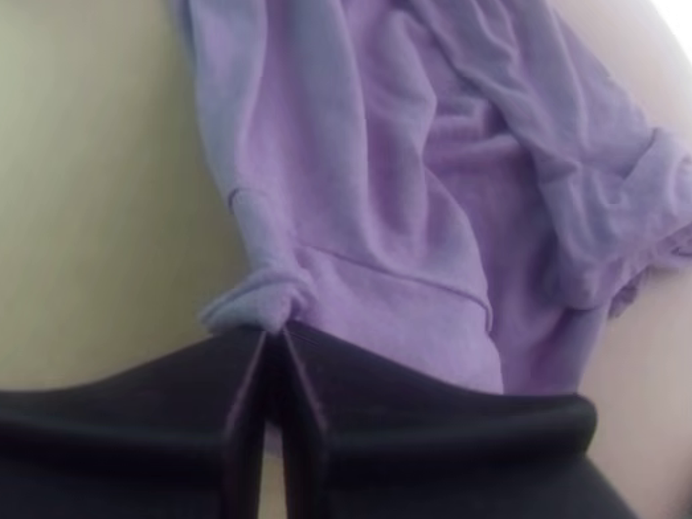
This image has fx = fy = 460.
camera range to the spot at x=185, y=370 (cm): 7
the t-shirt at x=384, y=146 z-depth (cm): 20
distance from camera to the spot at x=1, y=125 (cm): 20
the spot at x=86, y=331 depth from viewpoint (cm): 20
